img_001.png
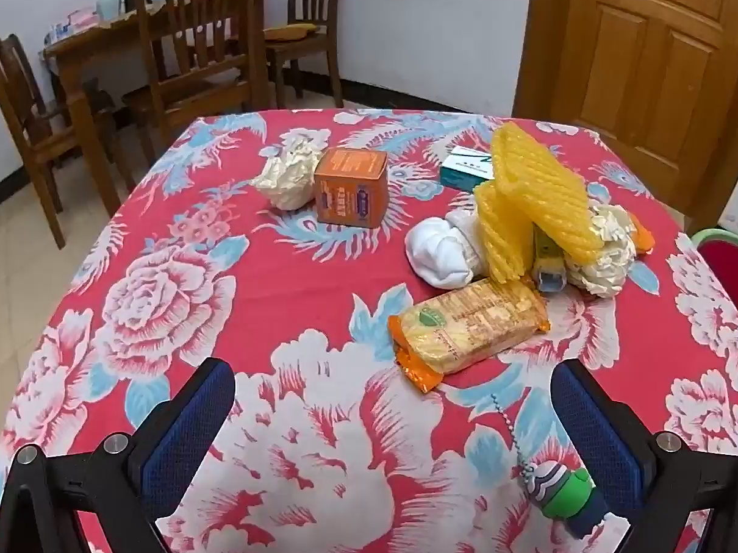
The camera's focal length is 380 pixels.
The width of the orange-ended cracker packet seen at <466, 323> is 4 cm.
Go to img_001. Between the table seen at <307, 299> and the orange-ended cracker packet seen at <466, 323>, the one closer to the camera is the orange-ended cracker packet.
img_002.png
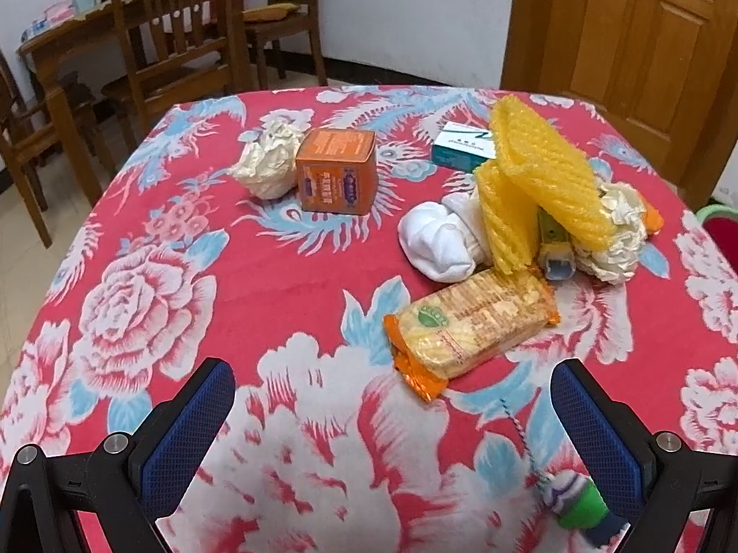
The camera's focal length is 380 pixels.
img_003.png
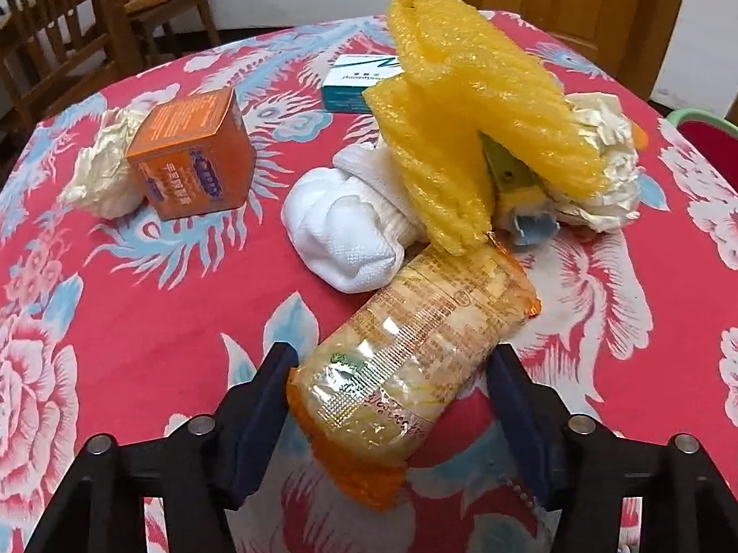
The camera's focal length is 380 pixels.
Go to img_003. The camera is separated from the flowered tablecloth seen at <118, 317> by 13 cm.
